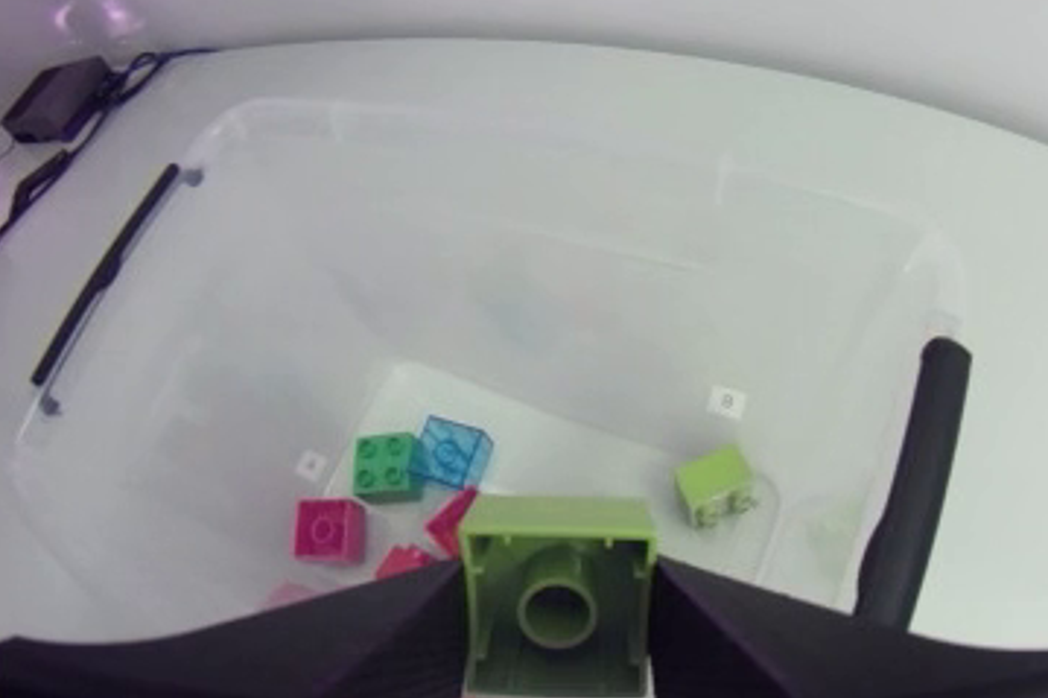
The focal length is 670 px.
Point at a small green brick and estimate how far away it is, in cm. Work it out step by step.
Location: (716, 480)
Edges: (684, 502), (752, 468)
Span in the image = sqrt((752 - 684)^2 + (502 - 468)^2) = 76 px
Real span ≈ 3.3 cm
Depth = focal length * real span / span in the image = 670 * 3.3 / 76 = 29.1 cm
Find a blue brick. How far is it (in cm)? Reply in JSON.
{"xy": [448, 454], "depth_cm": 33.4}
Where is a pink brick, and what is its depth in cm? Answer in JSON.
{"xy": [328, 527], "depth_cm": 32.1}
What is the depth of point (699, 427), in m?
0.30
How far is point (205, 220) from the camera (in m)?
0.24
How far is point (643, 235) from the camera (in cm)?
20.5
